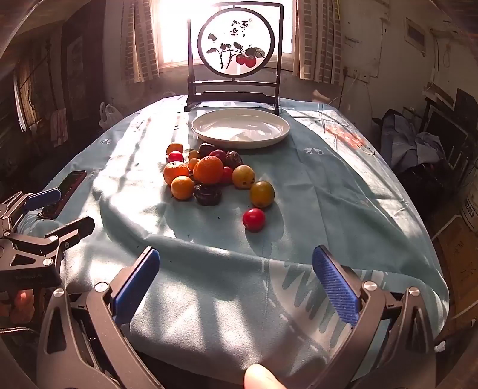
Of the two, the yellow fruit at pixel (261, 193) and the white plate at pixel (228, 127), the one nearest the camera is the yellow fruit.
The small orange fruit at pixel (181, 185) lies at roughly 27.4 cm from the camera.
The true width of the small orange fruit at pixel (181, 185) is 3.7 cm.
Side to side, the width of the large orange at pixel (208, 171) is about 4.6 cm.
